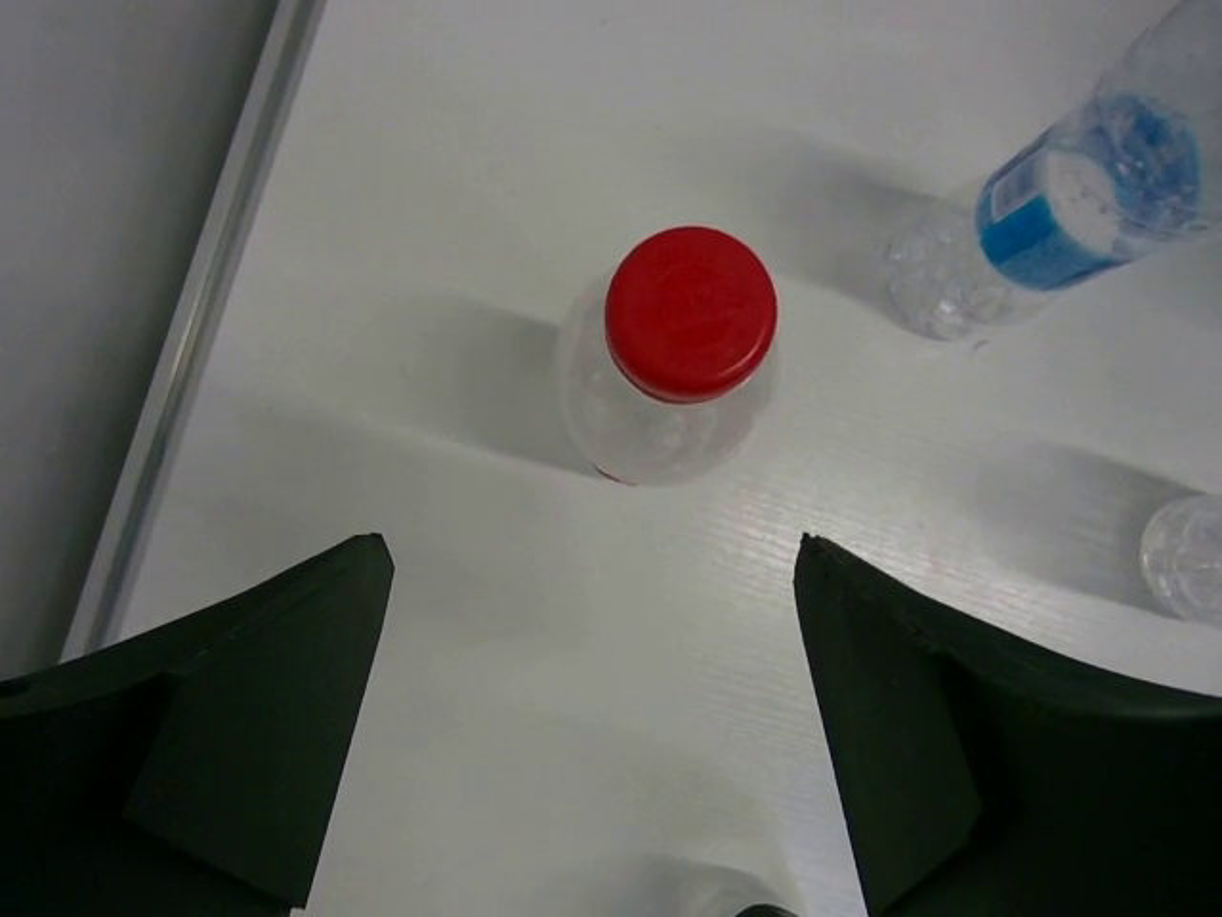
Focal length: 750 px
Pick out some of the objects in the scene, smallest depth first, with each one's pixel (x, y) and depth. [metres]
- clear plastic water bottle: [665, 373]; 0.134 m
- clear plastic water bottle: [1133, 172]; 0.216 m

